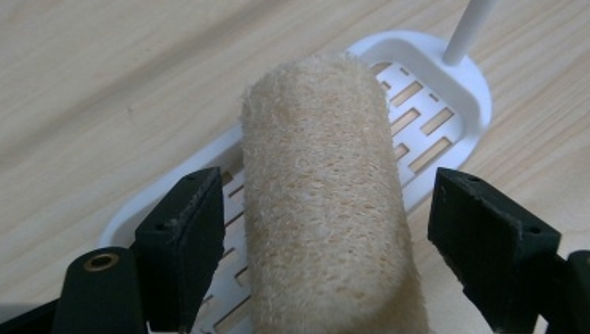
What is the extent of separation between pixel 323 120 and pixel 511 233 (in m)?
0.051

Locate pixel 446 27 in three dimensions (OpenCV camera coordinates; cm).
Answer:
(7.3, -6.7, 16.7)

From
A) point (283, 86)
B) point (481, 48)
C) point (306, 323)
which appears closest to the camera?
point (306, 323)

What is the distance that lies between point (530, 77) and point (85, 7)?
22.3 cm

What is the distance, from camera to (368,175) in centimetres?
8.9

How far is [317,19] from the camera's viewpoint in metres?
0.172

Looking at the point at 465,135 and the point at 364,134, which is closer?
the point at 364,134

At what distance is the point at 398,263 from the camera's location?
8.2 centimetres

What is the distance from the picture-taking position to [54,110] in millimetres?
160

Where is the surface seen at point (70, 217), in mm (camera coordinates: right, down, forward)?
(-92, 21, 141)

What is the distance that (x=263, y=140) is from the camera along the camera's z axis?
0.099m

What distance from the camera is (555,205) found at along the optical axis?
0.133 metres

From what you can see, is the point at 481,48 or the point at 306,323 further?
the point at 481,48

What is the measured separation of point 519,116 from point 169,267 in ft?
0.498

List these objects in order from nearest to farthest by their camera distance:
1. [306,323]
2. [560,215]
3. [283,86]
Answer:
[306,323]
[283,86]
[560,215]

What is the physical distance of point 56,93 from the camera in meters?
0.163

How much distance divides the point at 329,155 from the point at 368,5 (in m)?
0.118

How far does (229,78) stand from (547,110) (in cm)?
14.2

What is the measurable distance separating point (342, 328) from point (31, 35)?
8.10 inches

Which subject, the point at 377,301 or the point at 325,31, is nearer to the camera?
the point at 377,301

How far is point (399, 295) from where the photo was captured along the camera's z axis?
7.8cm

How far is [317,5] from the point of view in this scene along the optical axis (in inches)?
6.90

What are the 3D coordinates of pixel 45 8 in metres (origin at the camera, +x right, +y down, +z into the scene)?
(-0.132, -0.084, 0.183)
